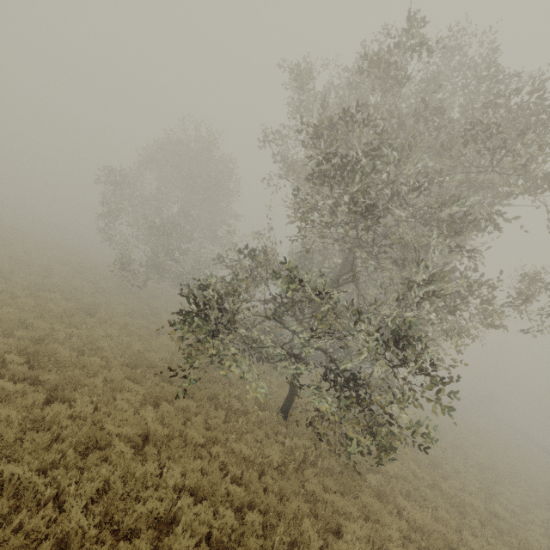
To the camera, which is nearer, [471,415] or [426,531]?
[426,531]

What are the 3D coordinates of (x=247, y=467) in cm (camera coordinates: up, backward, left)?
(-552, -787, 80)

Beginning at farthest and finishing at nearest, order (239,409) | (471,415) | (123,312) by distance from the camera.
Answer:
1. (471,415)
2. (123,312)
3. (239,409)

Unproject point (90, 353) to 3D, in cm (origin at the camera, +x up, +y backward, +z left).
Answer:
(-304, -1062, 712)

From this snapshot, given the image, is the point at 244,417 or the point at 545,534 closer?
the point at 244,417

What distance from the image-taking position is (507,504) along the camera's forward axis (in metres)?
12.4

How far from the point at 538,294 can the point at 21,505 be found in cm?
1428

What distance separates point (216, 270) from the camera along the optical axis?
103ft

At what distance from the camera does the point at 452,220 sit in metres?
7.03

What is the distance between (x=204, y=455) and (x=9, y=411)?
463cm

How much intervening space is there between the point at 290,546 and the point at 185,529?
8.08 ft

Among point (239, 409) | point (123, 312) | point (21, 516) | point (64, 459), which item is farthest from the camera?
point (123, 312)

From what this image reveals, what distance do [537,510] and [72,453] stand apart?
19.9 metres

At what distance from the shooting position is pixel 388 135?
26.3 feet

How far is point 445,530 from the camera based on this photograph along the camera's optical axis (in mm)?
8258

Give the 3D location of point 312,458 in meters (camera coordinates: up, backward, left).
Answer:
(-6.21, -9.30, -1.26)

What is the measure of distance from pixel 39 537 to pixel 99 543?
0.95 m

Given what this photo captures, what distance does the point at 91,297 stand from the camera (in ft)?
56.7

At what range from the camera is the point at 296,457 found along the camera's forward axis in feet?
27.8

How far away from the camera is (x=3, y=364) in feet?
25.9

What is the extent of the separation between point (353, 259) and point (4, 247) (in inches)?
1031

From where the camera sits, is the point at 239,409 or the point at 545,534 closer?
the point at 239,409
